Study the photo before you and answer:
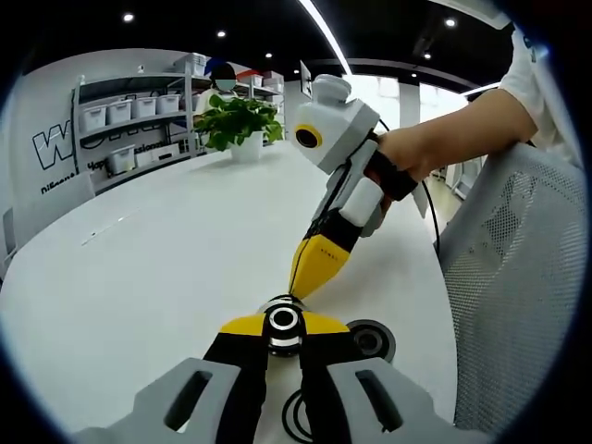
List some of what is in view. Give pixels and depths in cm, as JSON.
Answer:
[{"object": "wheel", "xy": [282, 319], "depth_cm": 12.6}]

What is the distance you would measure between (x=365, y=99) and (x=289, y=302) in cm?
591.3

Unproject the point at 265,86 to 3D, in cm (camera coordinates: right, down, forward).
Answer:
(-57.7, -310.0, 357.0)

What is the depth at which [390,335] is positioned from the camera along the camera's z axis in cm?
10.2

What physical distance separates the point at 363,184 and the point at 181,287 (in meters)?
0.19

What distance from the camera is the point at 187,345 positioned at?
114 millimetres

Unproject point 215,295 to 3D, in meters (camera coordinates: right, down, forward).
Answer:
(-0.070, 0.065, 0.163)

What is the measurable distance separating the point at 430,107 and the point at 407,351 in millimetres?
6332

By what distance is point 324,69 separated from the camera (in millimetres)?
4230

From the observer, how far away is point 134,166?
65.11 inches

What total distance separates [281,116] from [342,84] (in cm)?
484.7

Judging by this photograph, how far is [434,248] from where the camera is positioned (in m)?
0.21

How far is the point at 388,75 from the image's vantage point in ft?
12.38

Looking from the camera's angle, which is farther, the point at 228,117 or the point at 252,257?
the point at 228,117

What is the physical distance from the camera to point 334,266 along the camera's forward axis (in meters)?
0.12

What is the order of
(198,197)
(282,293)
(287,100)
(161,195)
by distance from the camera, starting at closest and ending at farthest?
(282,293), (198,197), (161,195), (287,100)

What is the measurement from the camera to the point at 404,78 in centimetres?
361.4

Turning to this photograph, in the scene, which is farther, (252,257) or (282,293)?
(252,257)
